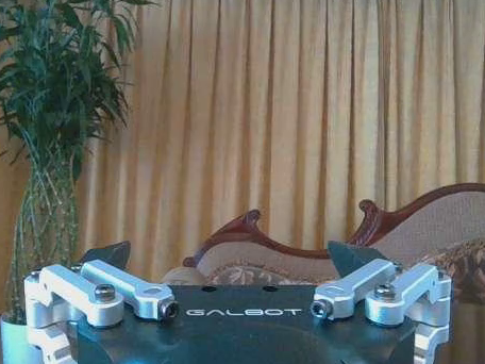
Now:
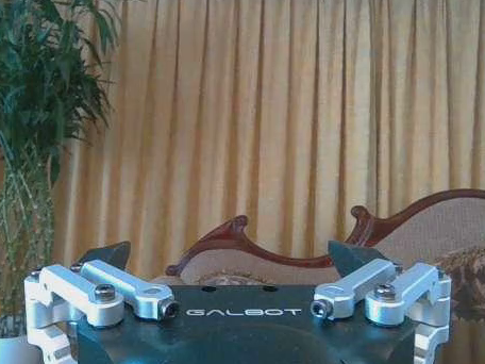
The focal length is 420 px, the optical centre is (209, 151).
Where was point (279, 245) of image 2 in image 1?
[290, 237]
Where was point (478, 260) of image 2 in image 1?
[480, 251]
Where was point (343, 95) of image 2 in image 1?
[351, 92]
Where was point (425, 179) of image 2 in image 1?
[433, 173]
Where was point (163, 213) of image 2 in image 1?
[178, 208]
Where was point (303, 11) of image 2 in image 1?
[312, 11]
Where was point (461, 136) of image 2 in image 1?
[467, 132]
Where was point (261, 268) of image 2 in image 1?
[273, 260]
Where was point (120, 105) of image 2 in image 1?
[136, 105]
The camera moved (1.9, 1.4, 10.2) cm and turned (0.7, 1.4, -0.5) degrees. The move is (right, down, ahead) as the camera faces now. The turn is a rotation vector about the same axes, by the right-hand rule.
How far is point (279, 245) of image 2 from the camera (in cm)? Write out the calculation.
Same point in image 1: (290, 237)
Lens distortion: small
Corrected for the turn = (290, 237) rotated by (-0.7, -1.4, 0.5) degrees = (279, 243)
Shift in y = 243 - 245 = -2 px, too small to triangulate
Depth ≈ 247.1 cm
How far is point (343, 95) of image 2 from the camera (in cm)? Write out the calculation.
Same point in image 1: (351, 92)
Lens distortion: small
Corrected for the turn = (351, 92) rotated by (-0.7, -1.4, 0.5) degrees = (340, 99)
Shift in y = 99 - 95 = 4 px, too small to triangulate
Depth ≈ 251.5 cm
